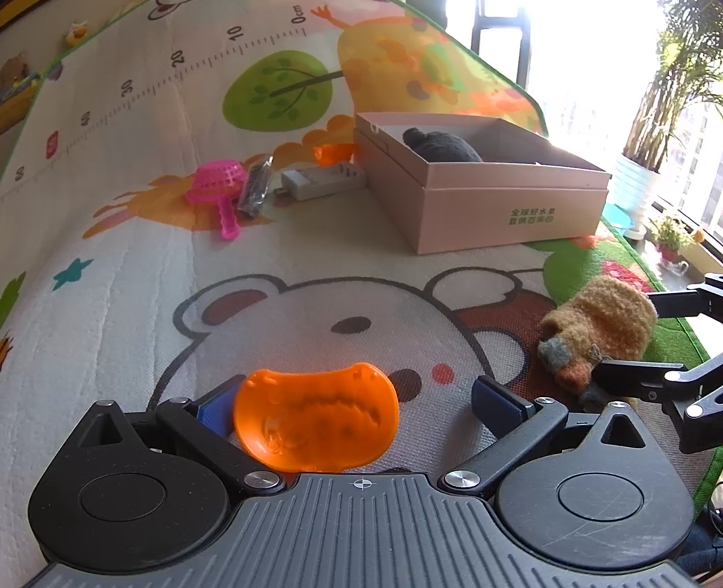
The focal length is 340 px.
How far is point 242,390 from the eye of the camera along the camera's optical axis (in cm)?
11.6

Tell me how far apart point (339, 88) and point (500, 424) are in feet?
1.576

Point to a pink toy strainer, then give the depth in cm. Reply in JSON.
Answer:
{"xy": [219, 184], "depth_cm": 31.0}

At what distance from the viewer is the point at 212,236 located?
10.33 inches

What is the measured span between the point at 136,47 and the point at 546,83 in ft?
9.022

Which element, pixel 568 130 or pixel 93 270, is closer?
pixel 93 270

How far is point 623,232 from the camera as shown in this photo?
1241 millimetres

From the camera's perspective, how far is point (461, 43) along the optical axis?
46.5cm

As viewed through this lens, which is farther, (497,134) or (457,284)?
(497,134)

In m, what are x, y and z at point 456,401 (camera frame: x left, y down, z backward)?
(-0.044, 0.050, -0.149)

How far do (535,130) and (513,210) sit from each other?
0.353 m

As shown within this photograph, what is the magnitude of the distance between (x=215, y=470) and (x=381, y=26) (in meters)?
0.605

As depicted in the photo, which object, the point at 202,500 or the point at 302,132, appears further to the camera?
the point at 302,132

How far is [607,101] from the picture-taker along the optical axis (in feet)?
5.356

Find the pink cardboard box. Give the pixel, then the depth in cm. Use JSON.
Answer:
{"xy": [506, 212], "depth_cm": 22.9}

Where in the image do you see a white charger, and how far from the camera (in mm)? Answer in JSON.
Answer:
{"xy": [322, 180], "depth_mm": 326}

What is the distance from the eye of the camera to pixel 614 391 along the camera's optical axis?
12.7 cm

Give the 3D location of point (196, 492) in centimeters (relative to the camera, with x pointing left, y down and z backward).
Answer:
(3.2, 3.8, -5.2)

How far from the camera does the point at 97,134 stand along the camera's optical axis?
38.6 cm

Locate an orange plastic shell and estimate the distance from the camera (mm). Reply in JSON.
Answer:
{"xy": [315, 421], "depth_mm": 111}

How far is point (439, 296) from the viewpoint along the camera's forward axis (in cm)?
20.7

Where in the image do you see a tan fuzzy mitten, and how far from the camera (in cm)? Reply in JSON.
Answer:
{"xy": [597, 325], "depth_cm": 16.0}

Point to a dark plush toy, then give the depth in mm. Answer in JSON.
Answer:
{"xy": [442, 145], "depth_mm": 238}
